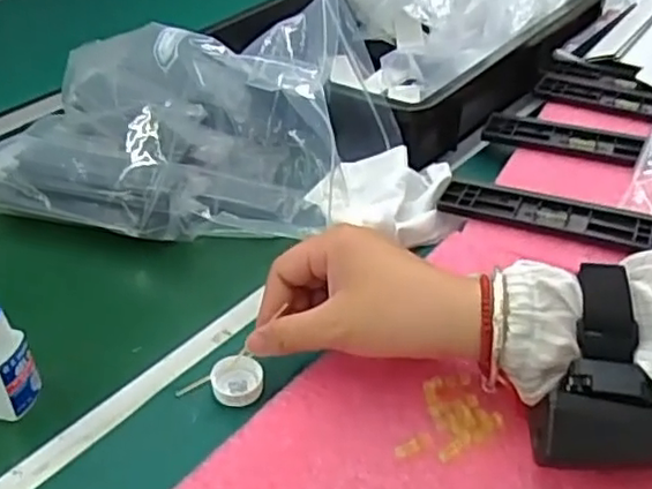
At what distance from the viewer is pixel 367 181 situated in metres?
0.584

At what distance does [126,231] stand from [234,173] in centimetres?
10.9

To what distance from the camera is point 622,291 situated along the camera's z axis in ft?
1.206

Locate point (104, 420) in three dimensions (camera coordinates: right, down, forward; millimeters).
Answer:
(-131, 104, 426)

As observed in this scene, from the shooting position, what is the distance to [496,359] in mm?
374

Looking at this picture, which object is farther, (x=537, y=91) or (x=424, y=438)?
(x=537, y=91)

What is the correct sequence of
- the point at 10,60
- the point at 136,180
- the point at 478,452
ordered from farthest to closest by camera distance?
the point at 10,60 > the point at 136,180 > the point at 478,452

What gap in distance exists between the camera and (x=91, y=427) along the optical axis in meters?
0.421

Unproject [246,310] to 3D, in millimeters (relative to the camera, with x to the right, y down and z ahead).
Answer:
(-54, 45, 490)

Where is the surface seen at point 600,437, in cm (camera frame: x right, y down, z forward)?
(12.6, 8.9, 34.3)

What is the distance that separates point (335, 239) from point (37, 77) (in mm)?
867

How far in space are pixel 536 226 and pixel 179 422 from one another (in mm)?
281

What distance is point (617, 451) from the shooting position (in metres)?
0.343

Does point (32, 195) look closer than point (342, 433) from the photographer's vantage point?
No

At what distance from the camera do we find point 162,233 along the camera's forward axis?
0.570 metres

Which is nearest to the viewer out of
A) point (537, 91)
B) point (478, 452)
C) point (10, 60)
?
point (478, 452)

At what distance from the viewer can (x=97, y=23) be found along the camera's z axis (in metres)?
1.119

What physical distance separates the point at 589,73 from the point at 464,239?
0.303 meters

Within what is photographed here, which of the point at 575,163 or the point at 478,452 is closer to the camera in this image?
the point at 478,452

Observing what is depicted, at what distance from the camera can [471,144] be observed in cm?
68.1

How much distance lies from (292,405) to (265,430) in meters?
0.022

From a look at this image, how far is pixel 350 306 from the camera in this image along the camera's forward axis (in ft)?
1.279

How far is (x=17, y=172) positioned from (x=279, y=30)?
0.251m
